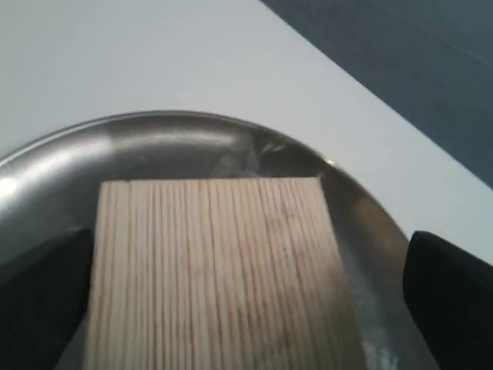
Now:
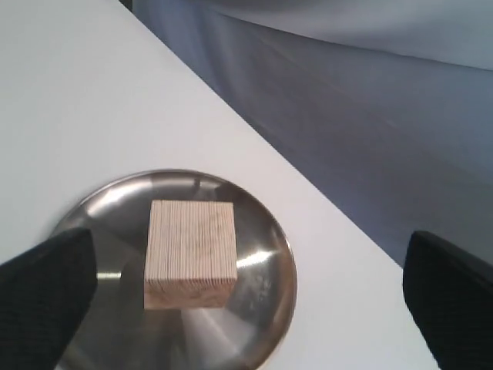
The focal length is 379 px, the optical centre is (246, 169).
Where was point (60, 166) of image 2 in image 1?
out of view
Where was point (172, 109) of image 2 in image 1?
[159, 17]
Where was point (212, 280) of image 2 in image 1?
out of view
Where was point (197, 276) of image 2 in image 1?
out of view
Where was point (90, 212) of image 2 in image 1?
out of view
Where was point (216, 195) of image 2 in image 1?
[254, 166]
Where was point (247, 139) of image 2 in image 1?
[297, 67]
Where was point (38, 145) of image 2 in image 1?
out of view
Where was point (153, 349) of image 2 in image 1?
out of view
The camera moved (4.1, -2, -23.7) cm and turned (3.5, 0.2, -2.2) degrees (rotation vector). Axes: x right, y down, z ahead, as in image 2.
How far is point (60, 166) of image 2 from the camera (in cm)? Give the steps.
In image 1: out of view, so can't triangulate
Estimated depth ≈ 45.9 cm
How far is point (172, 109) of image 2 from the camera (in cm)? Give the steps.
In image 1: (159, 17)
Lens distortion: small
With the camera's turn undone = (159, 17) rotated by (-3.5, -0.2, 2.2) degrees = (165, 40)
Shift in y = 40 - 109 = -69 px
Pixels from centre = 40 - 169 = -129 px
Depth = (focal length · move down - pixels from centre · move ahead) / shift = (379 · (-2) - (-129) · (-23.7)) / (-69) = (-758 - 3057.3) / (-69) = -3815.3 / (-69) = 55.3 cm
